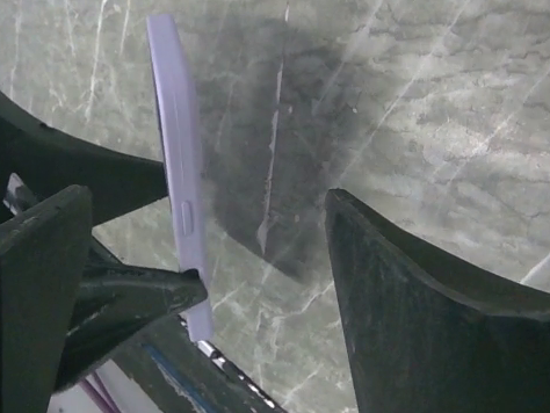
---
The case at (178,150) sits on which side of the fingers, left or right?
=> left
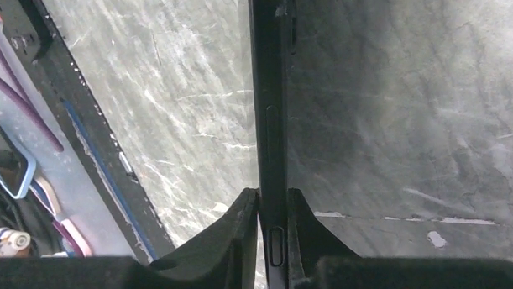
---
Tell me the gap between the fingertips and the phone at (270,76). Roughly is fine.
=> 6 cm
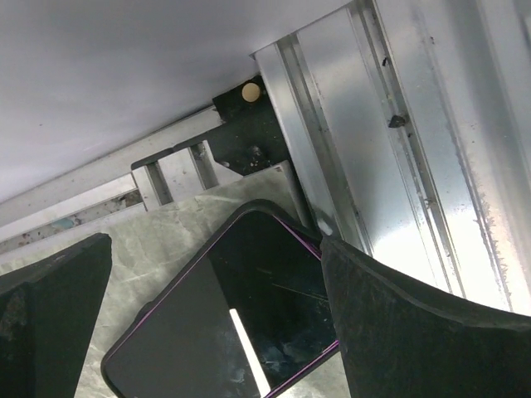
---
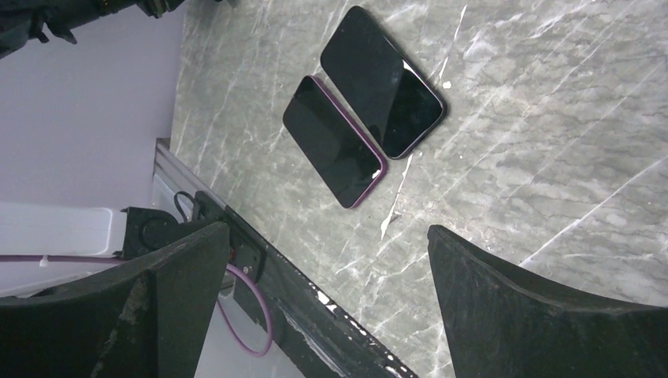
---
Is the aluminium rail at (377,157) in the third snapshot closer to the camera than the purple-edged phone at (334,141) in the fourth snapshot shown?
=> yes
